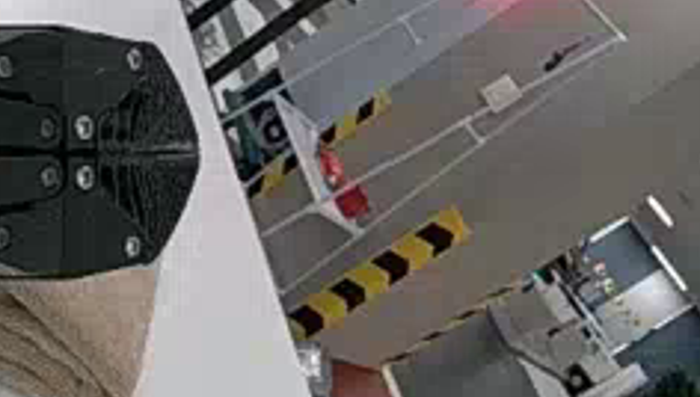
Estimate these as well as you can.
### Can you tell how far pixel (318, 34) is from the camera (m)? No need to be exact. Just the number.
2.95

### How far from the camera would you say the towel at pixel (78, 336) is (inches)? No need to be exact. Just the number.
13

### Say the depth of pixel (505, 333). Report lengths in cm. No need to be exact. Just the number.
659

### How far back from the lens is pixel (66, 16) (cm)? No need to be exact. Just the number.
60

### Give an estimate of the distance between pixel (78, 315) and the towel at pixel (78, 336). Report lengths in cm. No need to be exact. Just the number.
1

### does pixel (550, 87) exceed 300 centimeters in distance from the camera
No.

